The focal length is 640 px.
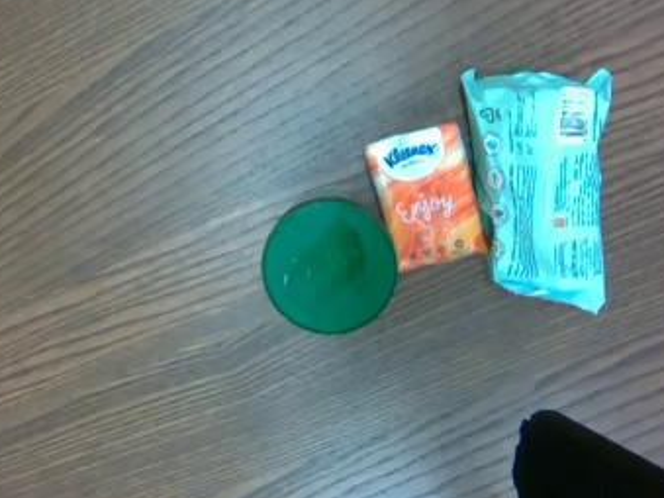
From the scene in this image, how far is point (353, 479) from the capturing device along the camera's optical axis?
0.417m

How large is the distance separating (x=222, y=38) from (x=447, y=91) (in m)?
0.138

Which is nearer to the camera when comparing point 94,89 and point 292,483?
point 94,89

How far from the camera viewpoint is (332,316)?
316 millimetres

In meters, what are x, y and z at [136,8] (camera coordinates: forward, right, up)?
(0.378, -0.123, 0.152)

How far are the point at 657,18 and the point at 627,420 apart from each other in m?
0.227

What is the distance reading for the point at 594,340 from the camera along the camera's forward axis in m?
0.402

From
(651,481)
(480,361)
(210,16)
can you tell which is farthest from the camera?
(480,361)

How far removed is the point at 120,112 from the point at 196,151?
0.056 m

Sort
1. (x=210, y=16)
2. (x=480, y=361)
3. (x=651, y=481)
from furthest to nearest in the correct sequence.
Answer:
(x=480, y=361), (x=210, y=16), (x=651, y=481)

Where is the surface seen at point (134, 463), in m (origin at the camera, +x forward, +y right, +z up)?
(0.418, -0.133, -0.144)

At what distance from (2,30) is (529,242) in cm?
34.9

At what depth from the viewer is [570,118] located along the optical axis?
36.6cm

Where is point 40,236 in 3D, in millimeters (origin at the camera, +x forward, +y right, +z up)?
(399, -194, 8)

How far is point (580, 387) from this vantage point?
40.6 centimetres

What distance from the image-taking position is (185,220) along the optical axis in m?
0.396

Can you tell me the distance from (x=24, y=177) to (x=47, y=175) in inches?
0.68

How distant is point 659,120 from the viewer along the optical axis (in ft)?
1.261

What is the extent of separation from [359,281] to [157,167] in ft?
0.525

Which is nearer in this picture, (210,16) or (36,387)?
(210,16)

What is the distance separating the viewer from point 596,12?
377 millimetres

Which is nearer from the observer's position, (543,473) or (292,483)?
(543,473)

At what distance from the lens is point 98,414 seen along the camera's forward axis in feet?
1.360
